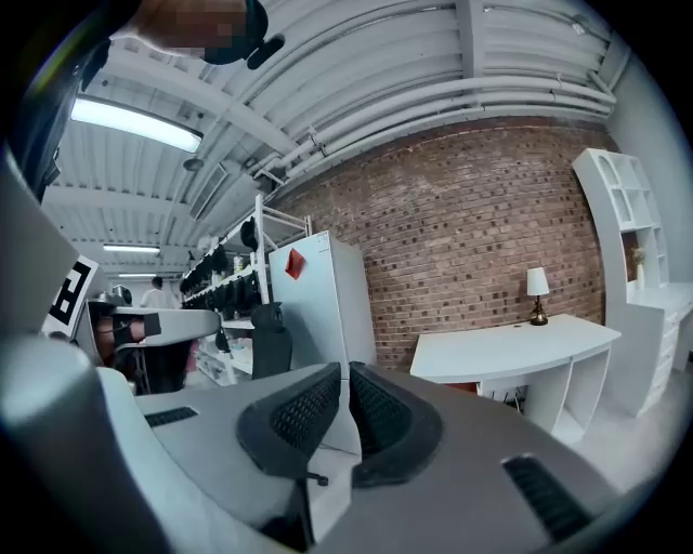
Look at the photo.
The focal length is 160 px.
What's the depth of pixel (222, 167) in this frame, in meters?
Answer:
1.270
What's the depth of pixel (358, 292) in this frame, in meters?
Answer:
1.160
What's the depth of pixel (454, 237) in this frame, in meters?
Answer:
1.099
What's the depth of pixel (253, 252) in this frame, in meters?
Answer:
1.155
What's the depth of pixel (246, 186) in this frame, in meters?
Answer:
1.596
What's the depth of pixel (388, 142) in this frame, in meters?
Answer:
1.301
